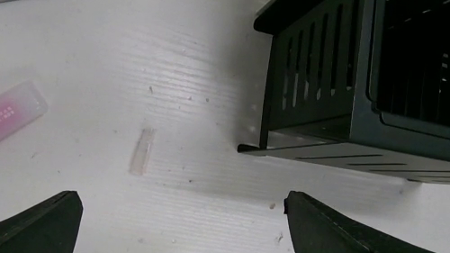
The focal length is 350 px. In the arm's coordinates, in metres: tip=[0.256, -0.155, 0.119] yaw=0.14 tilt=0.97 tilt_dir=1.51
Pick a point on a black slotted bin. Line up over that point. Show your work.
Black slotted bin: pixel (375, 78)
Going straight down, the gripper lands at: (148, 190)
Gap right in the image: about 0.083 m
Gap up in the image: about 0.051 m
Image right, in the arm's axes = (cos(yaw), sin(yaw)) = (cos(0.14), sin(0.14)) = (0.990, 0.140)
Image up, in the arm's axes = (-sin(yaw), cos(yaw)) = (-0.140, 0.990)
Move = gap right * image right + gap up * image up = 0.083 * (0.990, 0.140) + 0.051 * (-0.140, 0.990) = (0.075, 0.062) m
New position = tip + move = (0.256, -0.155) + (0.075, 0.062) = (0.331, -0.093) m
Length of the move = sqrt(0.075^2 + 0.062^2) = 0.097 m
Lined up to begin with (within 0.02 m)? 0.097 >= 0.02, so no
